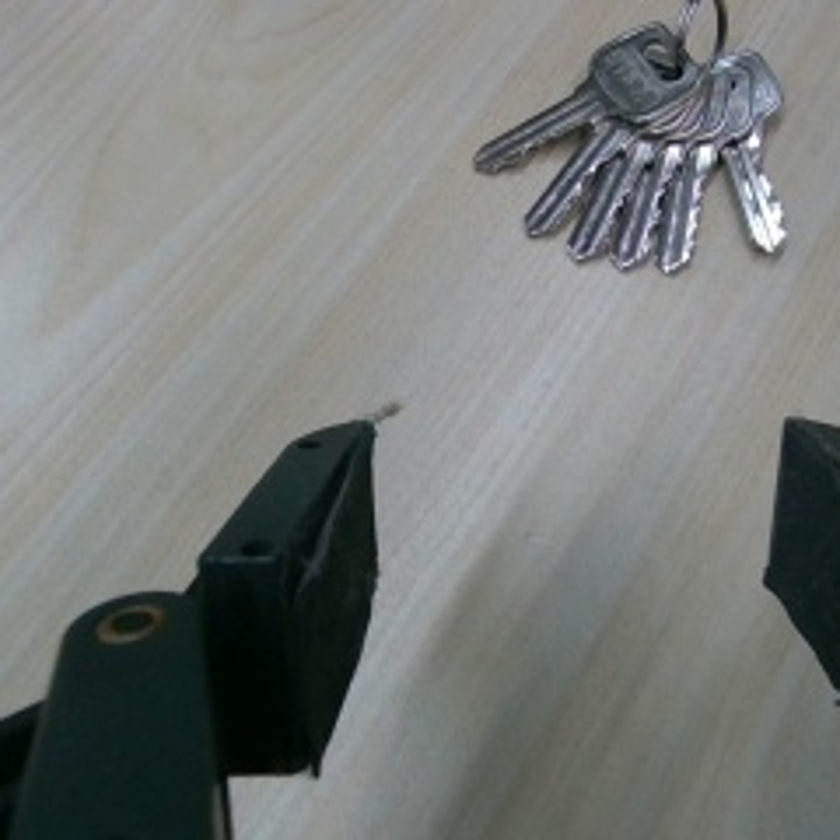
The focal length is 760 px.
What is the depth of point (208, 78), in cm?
18.5
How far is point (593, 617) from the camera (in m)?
0.132
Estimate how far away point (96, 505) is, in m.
0.146
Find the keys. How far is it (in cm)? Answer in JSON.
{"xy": [659, 148], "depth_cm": 16.7}
